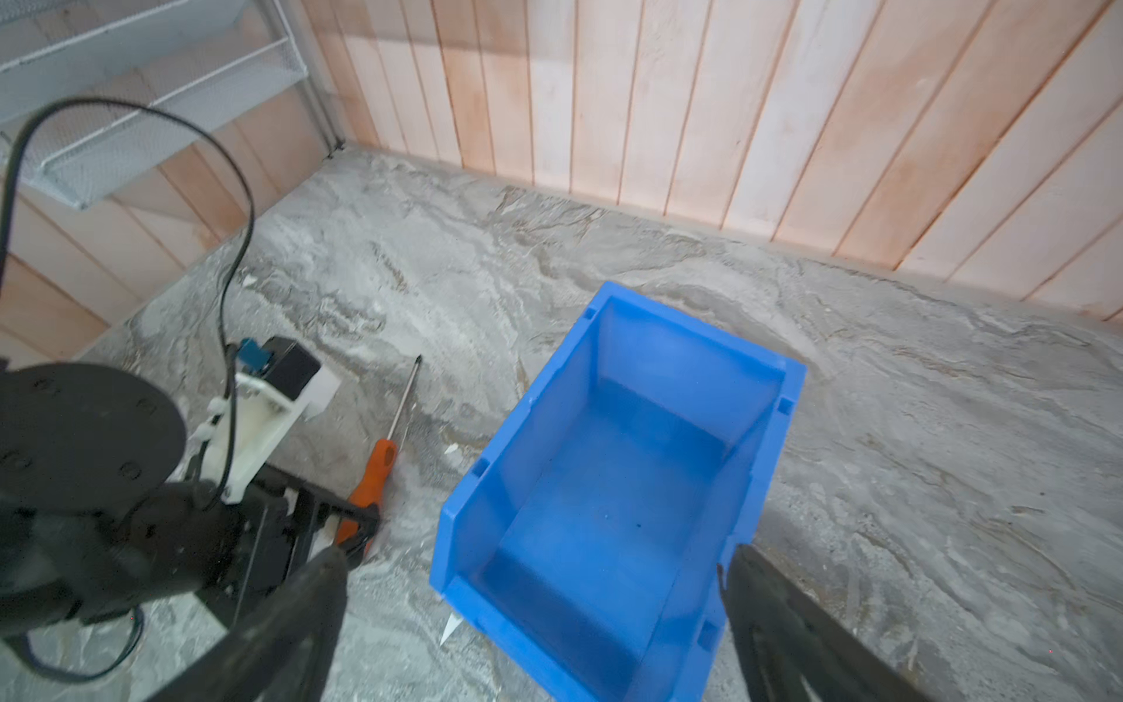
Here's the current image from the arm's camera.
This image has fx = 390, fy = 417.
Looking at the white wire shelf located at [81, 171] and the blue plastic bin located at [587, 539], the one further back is the white wire shelf.
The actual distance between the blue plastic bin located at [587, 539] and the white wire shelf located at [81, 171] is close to 23.4 inches.
